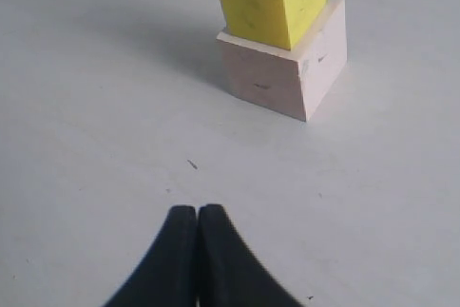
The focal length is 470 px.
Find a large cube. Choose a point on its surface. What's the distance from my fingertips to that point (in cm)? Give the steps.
Where the fingertips would meet: pixel (197, 240), depth ≈ 12.0 cm
Large cube: pixel (283, 71), depth ≈ 37.4 cm
Forward = object depth - fingertip depth = 37.4 - 12.0 = 25.4 cm
Right of the fingertips ≈ 7.2 cm
Down from the fingertips ≈ -6.4 cm
Straight-line distance = sqrt(forward^2 + right^2 + down^2) = sqrt(25.4^2 + 7.2^2 + (-6.4)^2) = 27.2 cm
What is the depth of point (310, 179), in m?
0.381
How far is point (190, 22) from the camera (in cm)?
55.2
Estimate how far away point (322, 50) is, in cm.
38.7
